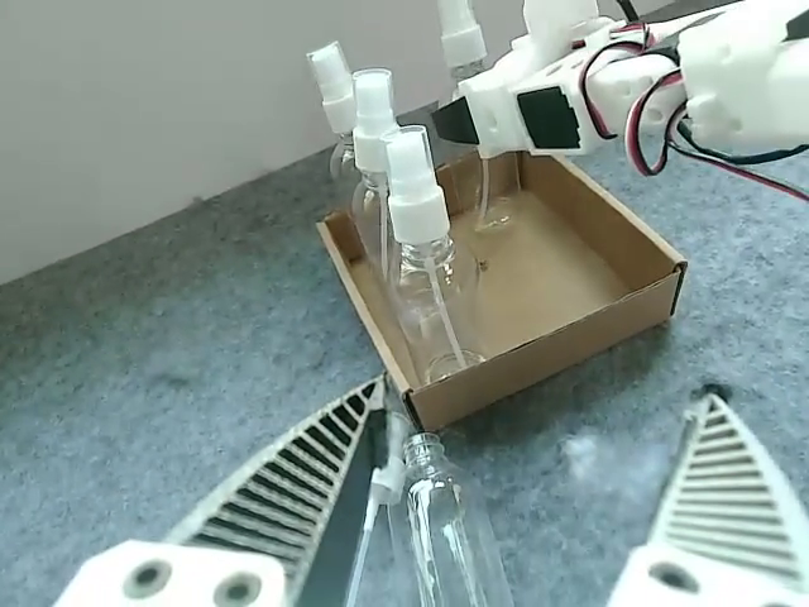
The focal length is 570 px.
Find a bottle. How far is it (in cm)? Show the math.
Position in the image: (445, 544)
Edges: (393, 540), (487, 514)
Size in the image = sqrt((487 - 393)^2 + (540 - 514)^2) = 98 px
True size: about 4.4 cm
Depth = focal length * true size / size in the image = 570 * 4.4 / 98 = 25.6 cm
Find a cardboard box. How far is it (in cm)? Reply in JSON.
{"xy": [579, 277], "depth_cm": 33.3}
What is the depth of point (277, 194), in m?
0.465
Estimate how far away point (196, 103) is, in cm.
44.1
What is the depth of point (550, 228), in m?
0.365
